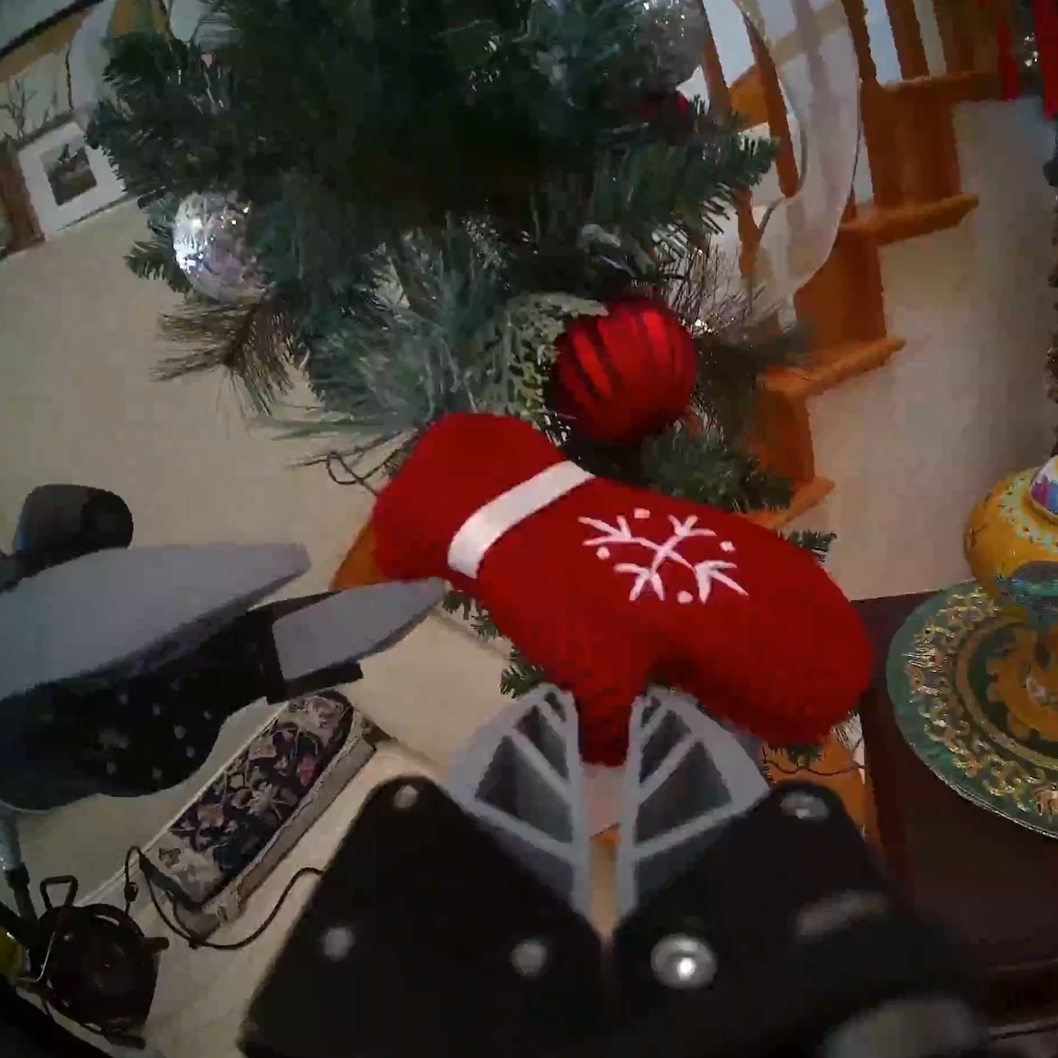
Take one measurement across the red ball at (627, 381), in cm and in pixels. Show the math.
Actual span ≈ 6.3 cm
Edges: (594, 316), (653, 432)
Apparent span = √((653 − 594)² + (432 − 316)²) = 130 px
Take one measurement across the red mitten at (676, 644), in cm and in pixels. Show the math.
Actual span ≈ 11.8 cm
Edges: (374, 511), (843, 717)
Apparent span = √((843 − 374)² + (717 − 511)²) = 512 px
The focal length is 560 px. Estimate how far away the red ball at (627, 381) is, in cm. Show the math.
Depth = focal length × actual span ÷ apparent span = 560 × 6.3 ÷ 130 = 27.1 cm
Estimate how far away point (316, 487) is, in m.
1.548
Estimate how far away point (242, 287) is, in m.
0.301
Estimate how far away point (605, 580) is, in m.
0.112
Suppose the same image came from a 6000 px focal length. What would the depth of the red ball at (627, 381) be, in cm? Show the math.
Depth = focal length × actual span ÷ apparent span = 6000 × 6.3 ÷ 130 = 290.8 cm
